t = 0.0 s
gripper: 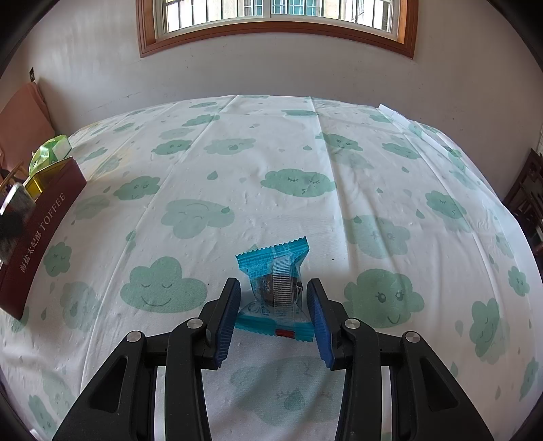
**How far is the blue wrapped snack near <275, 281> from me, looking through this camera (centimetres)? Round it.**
10

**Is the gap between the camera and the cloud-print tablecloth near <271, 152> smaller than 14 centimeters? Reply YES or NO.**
NO

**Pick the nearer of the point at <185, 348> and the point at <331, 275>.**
point at <185, 348>

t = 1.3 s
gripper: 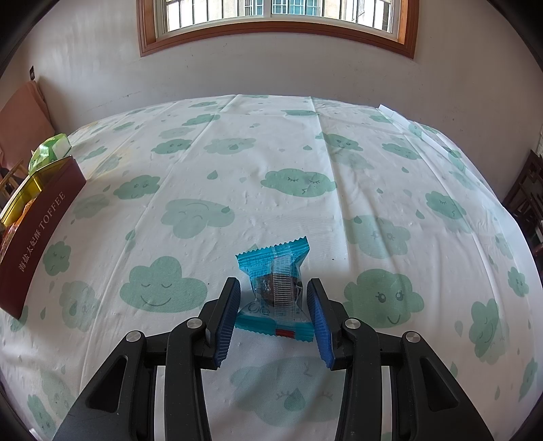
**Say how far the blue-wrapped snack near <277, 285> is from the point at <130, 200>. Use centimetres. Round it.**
18

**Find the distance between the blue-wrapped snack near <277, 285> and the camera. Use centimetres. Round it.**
10

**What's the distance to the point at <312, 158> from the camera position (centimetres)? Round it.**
23

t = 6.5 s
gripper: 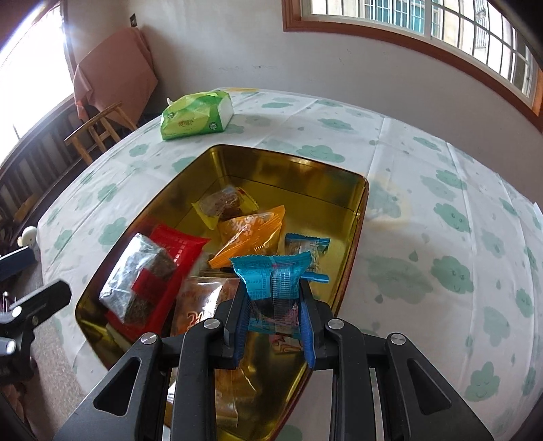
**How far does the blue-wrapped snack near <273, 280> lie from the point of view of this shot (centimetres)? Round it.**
10

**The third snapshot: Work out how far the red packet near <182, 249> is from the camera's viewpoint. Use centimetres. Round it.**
16

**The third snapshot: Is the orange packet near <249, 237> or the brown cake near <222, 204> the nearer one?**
orange packet

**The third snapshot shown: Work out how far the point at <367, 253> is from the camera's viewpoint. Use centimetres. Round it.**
18

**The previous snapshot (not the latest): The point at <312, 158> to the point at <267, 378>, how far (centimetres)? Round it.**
22

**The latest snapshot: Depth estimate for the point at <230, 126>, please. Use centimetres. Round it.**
36

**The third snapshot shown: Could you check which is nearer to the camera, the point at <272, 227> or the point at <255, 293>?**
point at <255, 293>

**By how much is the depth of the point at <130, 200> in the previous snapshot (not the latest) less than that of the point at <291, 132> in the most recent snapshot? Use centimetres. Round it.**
14

